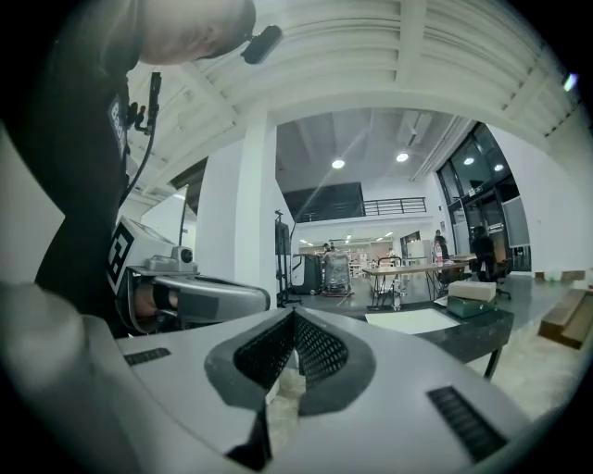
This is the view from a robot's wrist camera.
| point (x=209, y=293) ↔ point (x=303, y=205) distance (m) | 7.27 |
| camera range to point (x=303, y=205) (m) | 7.13 |
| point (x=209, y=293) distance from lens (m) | 0.09 |
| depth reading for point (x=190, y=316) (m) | 0.08 |
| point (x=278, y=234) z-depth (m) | 2.63 |
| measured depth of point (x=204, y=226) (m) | 1.53 |
